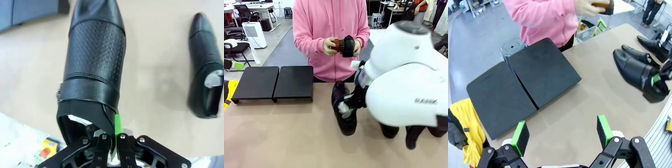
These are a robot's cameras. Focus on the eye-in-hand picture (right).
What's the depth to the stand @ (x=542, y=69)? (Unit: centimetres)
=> Close to 51.0 cm.
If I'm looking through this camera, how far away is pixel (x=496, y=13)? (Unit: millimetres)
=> Estimated at 2730 mm.
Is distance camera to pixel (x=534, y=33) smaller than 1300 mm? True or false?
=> True.
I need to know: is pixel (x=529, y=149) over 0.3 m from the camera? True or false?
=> True.
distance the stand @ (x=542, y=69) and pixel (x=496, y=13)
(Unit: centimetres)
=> roughly 335.5 cm
